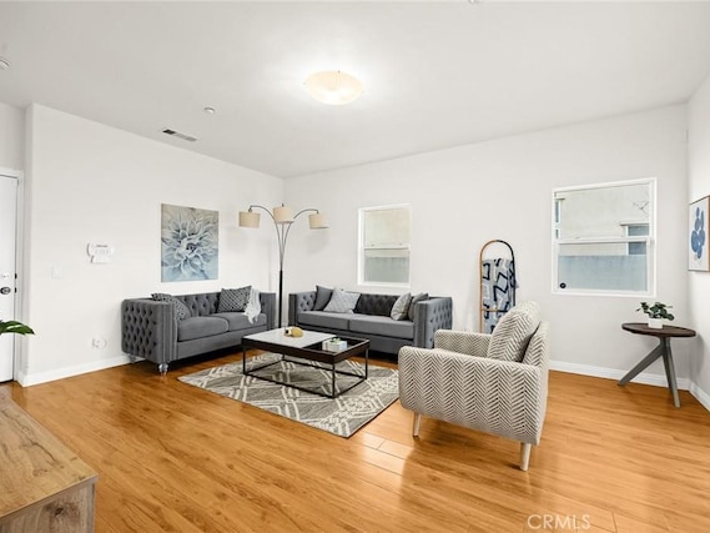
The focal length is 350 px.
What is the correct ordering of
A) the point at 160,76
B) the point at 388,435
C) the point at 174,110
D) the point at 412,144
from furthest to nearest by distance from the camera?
the point at 412,144 → the point at 174,110 → the point at 160,76 → the point at 388,435

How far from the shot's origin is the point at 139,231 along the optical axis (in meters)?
4.51

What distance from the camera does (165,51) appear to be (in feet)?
8.82

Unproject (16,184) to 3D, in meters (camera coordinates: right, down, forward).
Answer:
(-3.45, -0.84, 3.76)

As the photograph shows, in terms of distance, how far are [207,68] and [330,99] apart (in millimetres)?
1010

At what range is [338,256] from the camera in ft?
19.0

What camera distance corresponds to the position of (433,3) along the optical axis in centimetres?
210

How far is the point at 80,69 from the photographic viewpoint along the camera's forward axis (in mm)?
2983

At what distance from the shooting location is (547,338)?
7.40 feet

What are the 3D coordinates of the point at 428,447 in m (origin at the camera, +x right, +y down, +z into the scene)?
(0.50, 1.21, 2.30)

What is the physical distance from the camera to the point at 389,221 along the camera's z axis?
535 cm

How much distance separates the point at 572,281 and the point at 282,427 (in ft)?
11.2

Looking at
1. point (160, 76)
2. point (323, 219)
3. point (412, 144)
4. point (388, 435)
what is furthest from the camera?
point (323, 219)

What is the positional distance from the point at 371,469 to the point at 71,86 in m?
4.06

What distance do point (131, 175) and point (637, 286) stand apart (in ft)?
19.5

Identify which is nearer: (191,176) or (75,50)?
(75,50)

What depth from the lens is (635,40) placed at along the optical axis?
2.36 metres

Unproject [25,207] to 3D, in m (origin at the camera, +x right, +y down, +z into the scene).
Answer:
(-3.34, -0.60, 3.72)

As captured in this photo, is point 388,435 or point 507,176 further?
point 507,176

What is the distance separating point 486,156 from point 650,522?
12.6ft

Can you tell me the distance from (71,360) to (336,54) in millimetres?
4109

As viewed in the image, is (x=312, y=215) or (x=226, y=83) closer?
(x=226, y=83)

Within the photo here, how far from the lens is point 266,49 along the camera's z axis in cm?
260
